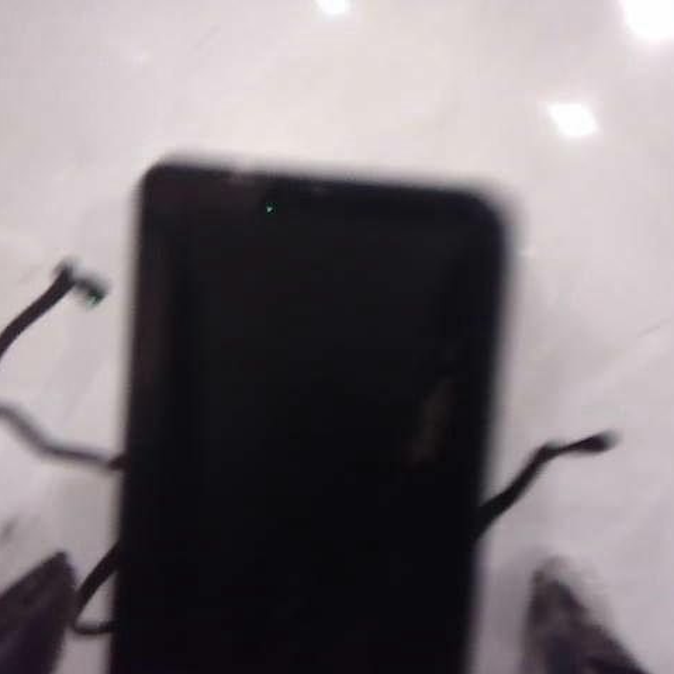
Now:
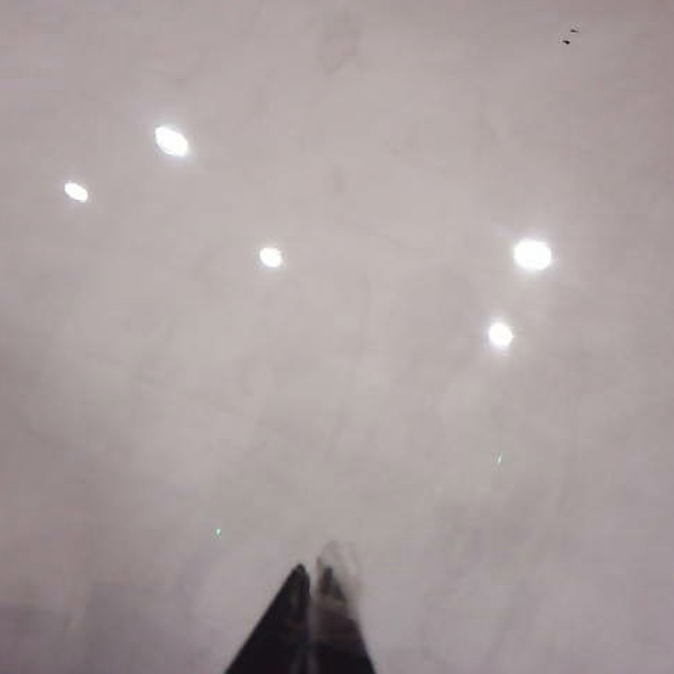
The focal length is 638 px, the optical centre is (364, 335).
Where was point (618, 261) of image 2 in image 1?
out of view
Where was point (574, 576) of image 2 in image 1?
out of view
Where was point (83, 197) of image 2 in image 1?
out of view
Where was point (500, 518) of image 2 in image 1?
out of view
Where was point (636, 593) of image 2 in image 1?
out of view
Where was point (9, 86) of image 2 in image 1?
out of view
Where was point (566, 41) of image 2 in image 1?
out of view
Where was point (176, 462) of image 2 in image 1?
out of view
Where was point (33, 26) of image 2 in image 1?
out of view
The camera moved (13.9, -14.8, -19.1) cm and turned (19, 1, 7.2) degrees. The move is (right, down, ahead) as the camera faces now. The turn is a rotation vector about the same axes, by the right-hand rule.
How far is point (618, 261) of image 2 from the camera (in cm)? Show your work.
Match in image 1: out of view, so can't triangulate
Depth ≈ 28.5 cm
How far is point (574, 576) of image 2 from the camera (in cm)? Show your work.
Match in image 1: out of view, so can't triangulate
Depth ≈ 25.8 cm
